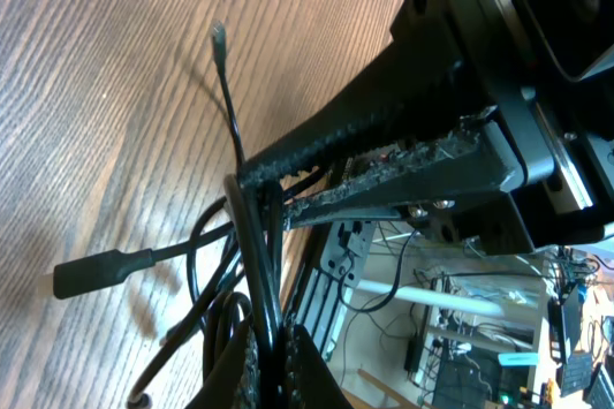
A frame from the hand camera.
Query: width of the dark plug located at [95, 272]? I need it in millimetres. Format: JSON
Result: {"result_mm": 22}
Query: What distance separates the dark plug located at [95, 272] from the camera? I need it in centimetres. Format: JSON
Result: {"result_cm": 23.4}
